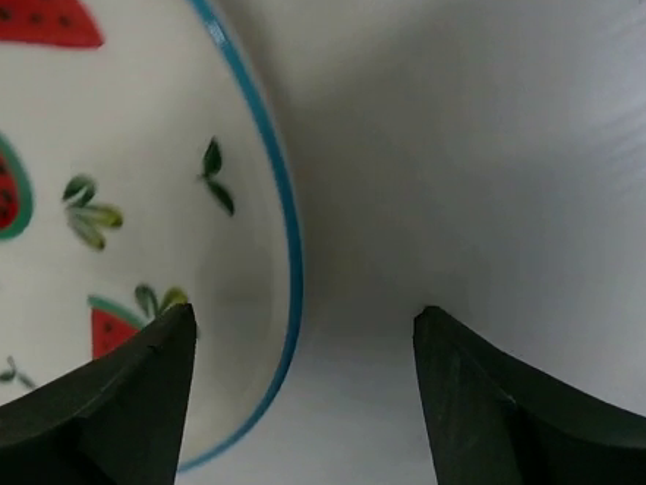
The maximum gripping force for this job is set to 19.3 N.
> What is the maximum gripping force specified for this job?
19.3 N
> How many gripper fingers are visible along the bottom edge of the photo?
Two gripper fingers are visible.
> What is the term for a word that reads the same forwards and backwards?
Such a word is called a palindrome.
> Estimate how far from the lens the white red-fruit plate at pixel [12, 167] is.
154 mm
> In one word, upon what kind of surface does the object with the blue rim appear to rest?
Table
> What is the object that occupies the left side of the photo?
A plate with a fruit pattern
